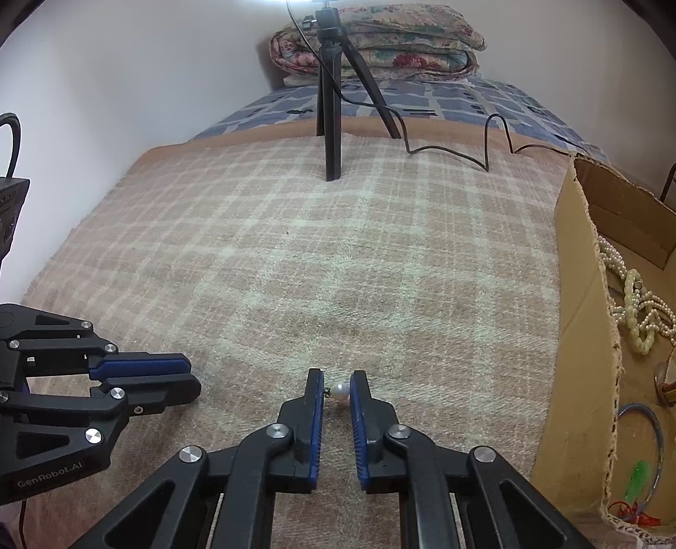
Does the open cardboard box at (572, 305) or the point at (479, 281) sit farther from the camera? The point at (479, 281).
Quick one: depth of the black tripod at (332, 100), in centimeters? 25 cm.
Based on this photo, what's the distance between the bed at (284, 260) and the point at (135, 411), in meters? 0.14 m.
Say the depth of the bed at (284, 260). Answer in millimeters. 197 mm.
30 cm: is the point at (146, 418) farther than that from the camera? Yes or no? No.
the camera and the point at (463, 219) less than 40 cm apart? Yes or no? Yes.
